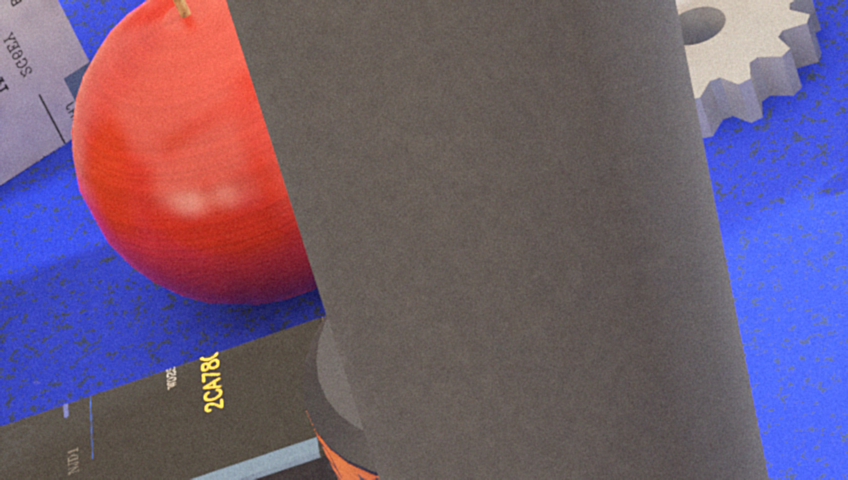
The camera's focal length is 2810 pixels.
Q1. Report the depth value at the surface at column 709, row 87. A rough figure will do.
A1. 68 cm

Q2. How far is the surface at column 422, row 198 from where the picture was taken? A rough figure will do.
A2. 31 cm

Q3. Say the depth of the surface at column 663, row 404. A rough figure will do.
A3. 33 cm

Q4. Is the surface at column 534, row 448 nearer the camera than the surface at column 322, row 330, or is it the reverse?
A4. The surface at column 534, row 448

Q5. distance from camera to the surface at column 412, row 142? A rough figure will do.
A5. 30 cm

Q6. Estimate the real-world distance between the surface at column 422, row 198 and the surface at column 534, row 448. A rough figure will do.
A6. 4 cm

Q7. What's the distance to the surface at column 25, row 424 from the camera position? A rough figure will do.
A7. 63 cm

